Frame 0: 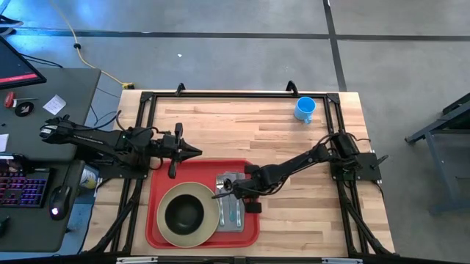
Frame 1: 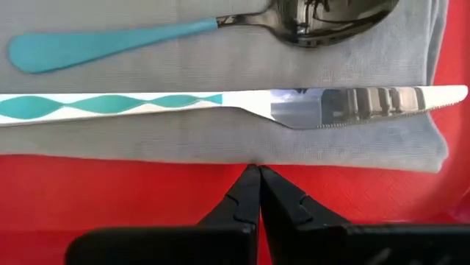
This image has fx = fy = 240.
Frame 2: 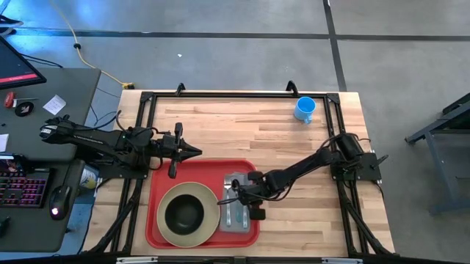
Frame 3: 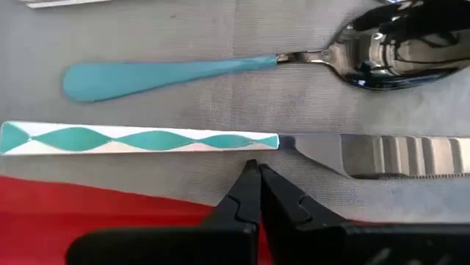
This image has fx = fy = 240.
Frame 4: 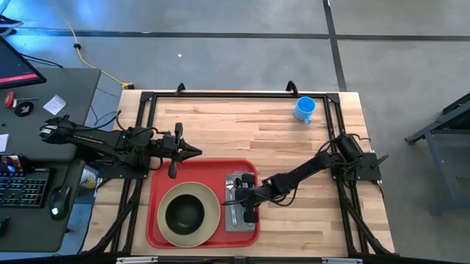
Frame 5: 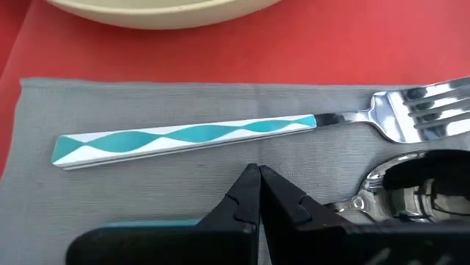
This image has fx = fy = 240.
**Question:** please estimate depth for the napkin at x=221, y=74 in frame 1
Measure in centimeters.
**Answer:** 11.8cm

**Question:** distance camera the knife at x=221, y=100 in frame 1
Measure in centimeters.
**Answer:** 11.5cm

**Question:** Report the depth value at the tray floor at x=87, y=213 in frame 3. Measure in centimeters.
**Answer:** 12.5cm

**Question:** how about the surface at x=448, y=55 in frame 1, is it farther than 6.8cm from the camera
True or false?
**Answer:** true

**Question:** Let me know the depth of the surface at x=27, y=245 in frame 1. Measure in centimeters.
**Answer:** 11.9cm

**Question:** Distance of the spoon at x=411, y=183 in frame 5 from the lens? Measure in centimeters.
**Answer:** 10.9cm

